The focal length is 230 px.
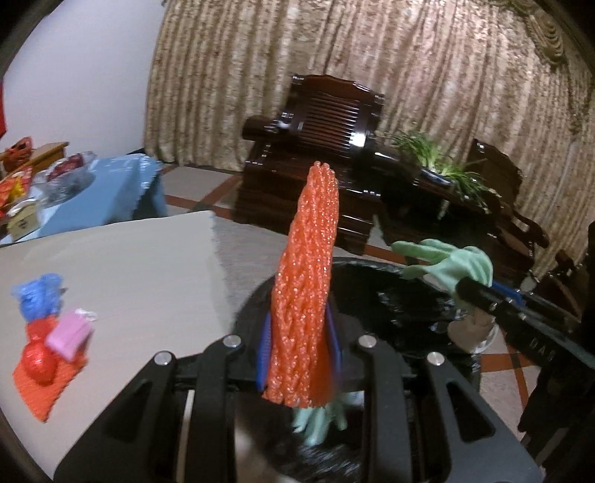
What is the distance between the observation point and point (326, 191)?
0.125 metres

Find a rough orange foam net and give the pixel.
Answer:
[306, 286]

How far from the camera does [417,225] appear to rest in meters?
1.539

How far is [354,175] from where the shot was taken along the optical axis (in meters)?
1.433

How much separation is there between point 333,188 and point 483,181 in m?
1.855

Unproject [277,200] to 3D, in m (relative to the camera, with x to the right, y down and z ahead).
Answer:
(-0.117, -0.242, 1.238)

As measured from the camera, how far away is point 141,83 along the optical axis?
145.4 centimetres

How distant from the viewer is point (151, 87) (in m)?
1.583

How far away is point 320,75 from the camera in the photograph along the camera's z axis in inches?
55.37

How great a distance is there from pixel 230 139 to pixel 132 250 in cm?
188.8

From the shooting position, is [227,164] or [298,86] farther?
[227,164]

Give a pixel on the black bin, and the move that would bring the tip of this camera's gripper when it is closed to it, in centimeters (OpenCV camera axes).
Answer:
(409, 297), offset (19.3, 5.9, 23.0)

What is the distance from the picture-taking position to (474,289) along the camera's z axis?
12.9 cm

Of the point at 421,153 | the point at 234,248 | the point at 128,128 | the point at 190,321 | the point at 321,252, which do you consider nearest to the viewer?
the point at 321,252

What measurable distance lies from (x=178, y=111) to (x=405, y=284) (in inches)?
93.34

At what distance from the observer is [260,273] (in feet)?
3.444

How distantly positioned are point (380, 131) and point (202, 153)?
1.641m

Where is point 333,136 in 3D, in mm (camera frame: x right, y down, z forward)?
(248, -794, 1538)

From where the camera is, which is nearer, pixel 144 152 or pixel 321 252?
pixel 321 252
